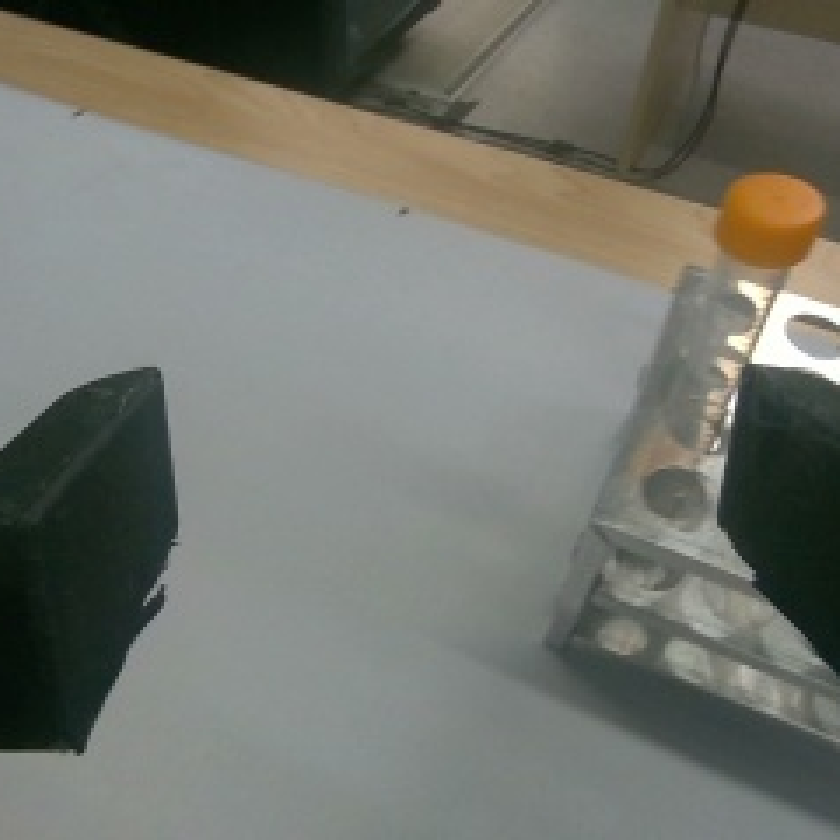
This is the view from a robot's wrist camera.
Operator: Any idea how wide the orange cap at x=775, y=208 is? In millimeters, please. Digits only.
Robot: 20
